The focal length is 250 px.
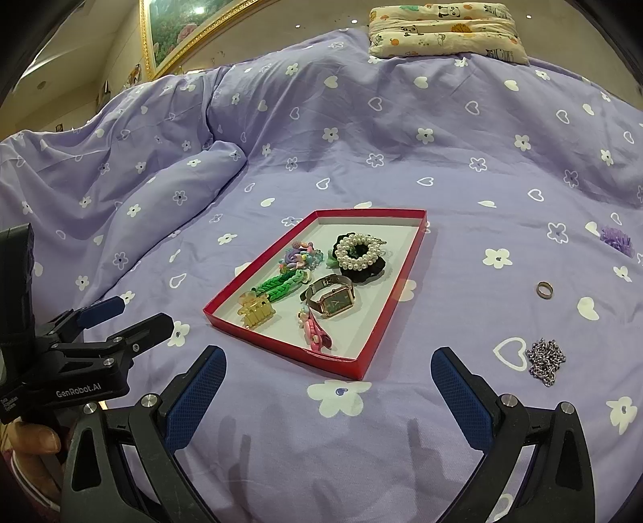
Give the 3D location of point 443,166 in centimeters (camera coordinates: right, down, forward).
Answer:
(25.9, -24.4, 47.0)

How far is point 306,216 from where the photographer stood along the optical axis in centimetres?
49.2

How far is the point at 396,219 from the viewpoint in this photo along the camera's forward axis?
390 millimetres

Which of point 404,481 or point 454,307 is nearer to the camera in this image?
point 404,481

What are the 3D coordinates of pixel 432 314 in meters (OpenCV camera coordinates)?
(0.104, 0.038, 0.227)

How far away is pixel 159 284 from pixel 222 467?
15.08 inches

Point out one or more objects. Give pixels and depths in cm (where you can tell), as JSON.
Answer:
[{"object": "pearl scrunchie", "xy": [359, 250]}, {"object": "ring", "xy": [545, 289]}, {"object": "red-rimmed tray", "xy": [396, 281]}, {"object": "silver chain", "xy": [545, 360]}, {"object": "watch", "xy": [335, 300], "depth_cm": 25.6}, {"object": "pink clip", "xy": [316, 334], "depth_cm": 22.5}]

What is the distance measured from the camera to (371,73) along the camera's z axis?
454mm

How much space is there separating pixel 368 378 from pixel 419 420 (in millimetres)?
60

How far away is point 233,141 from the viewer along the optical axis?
0.75m

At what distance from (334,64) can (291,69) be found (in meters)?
0.14

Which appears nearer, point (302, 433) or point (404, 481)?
point (404, 481)

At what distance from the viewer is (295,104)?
57.0 cm

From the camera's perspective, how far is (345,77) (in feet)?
1.57

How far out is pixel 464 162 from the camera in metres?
0.45

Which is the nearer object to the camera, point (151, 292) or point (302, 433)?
point (302, 433)

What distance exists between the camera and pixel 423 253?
31.5 centimetres

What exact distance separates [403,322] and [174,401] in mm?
207
